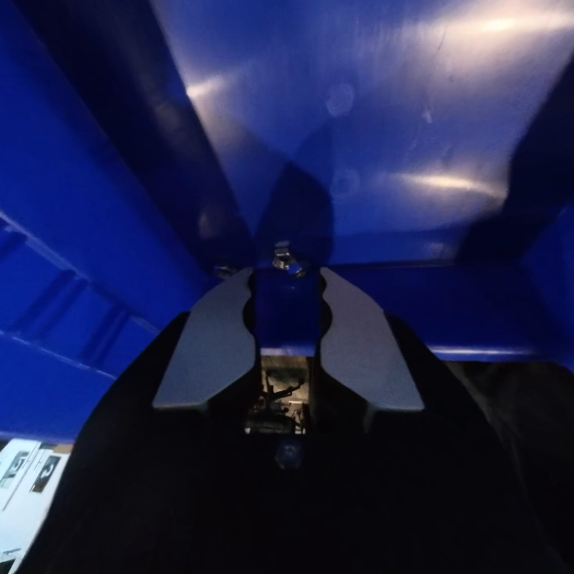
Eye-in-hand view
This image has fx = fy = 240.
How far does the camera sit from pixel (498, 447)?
~2.2 inches.

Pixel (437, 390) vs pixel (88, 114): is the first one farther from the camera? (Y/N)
N.

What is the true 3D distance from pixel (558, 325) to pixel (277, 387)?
~110.0 inches.

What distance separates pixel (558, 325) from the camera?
~4.2 inches.

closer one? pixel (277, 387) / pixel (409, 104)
Pixel (409, 104).

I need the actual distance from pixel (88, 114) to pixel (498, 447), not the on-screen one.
~6.4 inches.

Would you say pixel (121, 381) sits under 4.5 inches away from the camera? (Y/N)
Y.

